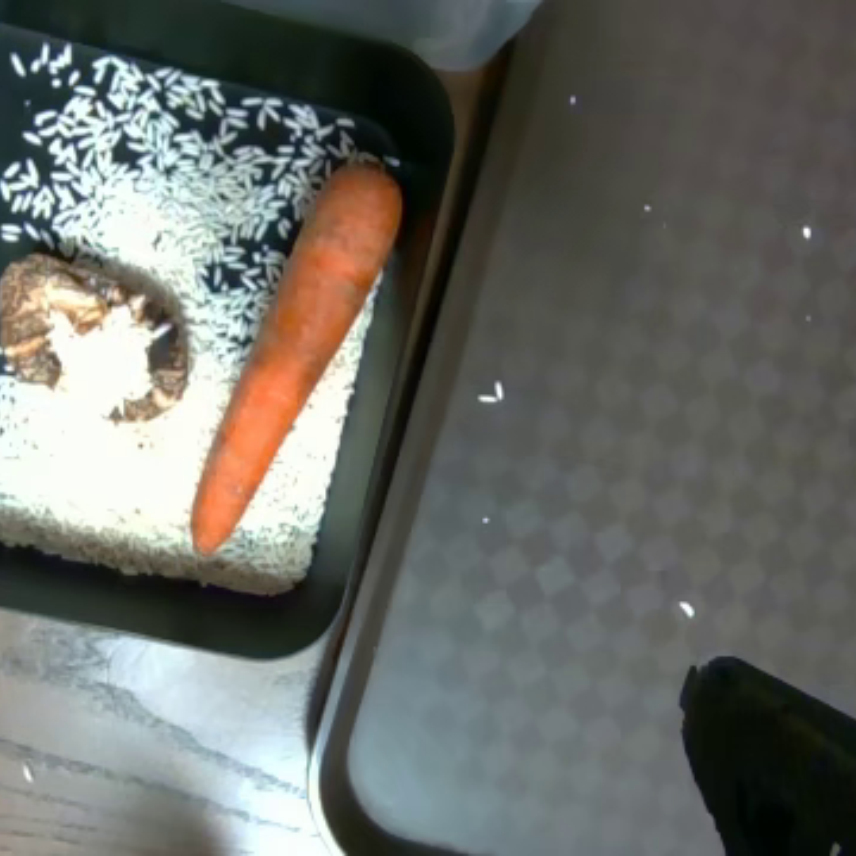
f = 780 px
What is the length of the carrot at its widest or tallest, whichever is longer? Answer in a sentence.
Tip to tip, the carrot measures about 5.1 inches.
will need to grip the carrot, how wide is it
Answer in a sentence.
The estimated width of the carrot is 0.9 inches.
Estimate how far from the lens the carrot is. Answer in a sentence.
Seen from the camera, the carrot lies at a depth of 9.1 inches.
